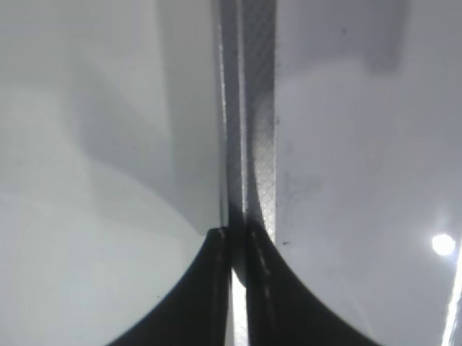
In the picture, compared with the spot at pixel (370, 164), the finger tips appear lower.
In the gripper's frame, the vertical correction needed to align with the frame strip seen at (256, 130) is 4.4 cm up.
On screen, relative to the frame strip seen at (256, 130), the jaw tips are lower.
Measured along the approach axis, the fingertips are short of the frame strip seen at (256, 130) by 1.3 cm.
